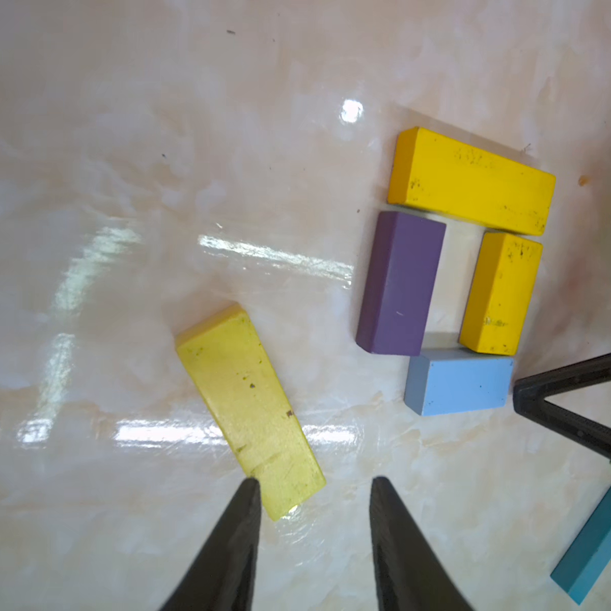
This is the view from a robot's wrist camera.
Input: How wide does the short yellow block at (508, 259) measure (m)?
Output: 0.033 meters.
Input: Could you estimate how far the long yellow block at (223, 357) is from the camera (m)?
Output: 0.130 meters.
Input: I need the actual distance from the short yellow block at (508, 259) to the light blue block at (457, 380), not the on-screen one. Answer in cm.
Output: 6.4 centimeters.
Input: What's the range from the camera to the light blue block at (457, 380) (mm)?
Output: 176 millimeters.
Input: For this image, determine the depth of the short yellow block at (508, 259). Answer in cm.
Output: 17.5 centimeters.
